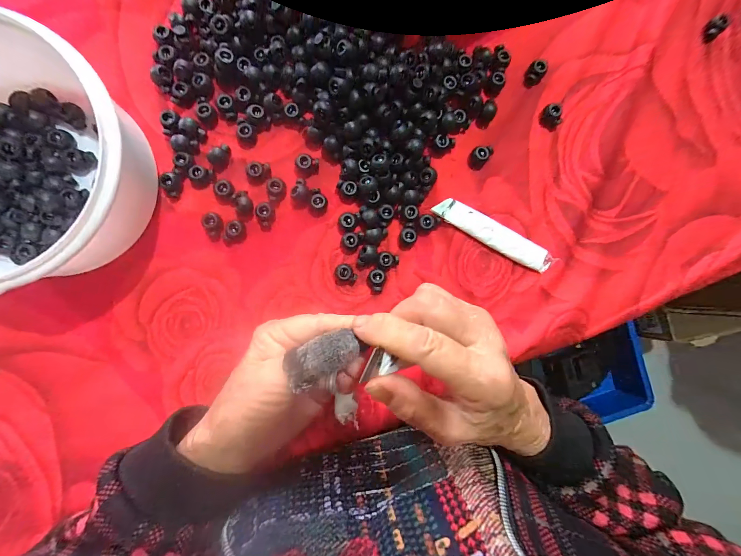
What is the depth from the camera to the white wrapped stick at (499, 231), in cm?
27.5
